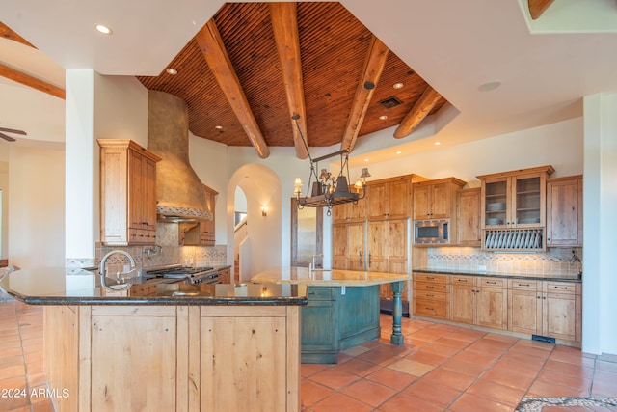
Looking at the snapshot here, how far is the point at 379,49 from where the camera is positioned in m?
3.40

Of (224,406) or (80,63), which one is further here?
(80,63)

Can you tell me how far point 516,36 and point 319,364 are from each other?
12.5 feet

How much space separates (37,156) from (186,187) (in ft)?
17.5

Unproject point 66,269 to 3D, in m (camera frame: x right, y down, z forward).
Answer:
(-2.37, 0.62, 3.15)

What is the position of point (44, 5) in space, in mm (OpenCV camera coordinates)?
(-2034, -1547, 2482)

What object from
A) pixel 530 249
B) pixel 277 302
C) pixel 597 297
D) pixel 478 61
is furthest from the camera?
pixel 530 249

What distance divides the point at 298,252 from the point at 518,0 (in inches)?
243

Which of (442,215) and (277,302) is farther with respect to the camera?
(442,215)

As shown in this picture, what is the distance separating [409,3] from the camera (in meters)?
2.45

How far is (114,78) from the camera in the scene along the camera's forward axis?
3932 mm

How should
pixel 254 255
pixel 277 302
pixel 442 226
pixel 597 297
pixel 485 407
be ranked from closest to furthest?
pixel 277 302 → pixel 485 407 → pixel 597 297 → pixel 442 226 → pixel 254 255

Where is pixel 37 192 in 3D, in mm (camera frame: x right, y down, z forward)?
(-6282, -312, 7449)

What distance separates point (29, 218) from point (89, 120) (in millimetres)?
5644

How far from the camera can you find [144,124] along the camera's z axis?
181 inches

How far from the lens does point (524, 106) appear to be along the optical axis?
4.32 meters

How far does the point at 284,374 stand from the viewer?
1.80 meters

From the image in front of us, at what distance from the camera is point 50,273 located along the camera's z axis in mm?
2799

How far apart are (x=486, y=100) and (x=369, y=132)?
9.08 ft

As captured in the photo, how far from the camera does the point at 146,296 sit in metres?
1.80

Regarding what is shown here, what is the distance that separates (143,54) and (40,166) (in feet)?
20.9

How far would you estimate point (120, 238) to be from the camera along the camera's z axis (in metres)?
3.61
